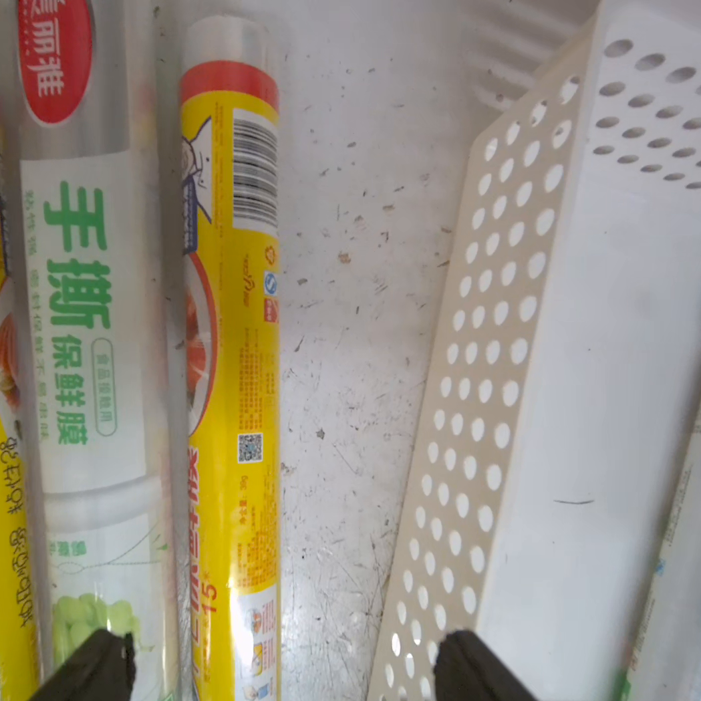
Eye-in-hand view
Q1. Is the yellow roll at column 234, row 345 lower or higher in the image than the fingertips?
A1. Higher.

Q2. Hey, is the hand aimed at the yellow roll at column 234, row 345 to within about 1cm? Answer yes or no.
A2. No.

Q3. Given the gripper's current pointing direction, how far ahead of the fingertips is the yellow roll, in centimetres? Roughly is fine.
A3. 10cm.

